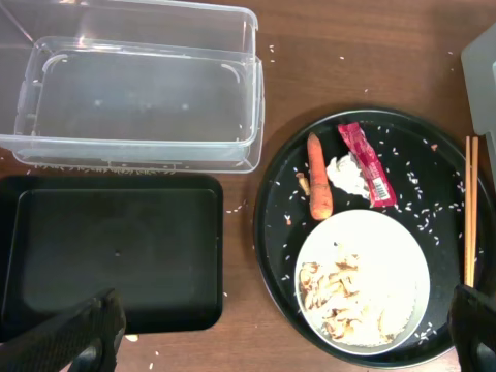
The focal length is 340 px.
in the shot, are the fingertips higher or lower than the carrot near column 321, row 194 lower
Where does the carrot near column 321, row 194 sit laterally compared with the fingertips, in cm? right 4 centimeters
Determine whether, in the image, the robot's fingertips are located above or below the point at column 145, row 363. above
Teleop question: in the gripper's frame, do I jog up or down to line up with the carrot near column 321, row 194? down
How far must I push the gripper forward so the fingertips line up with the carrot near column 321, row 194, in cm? 33 centimeters
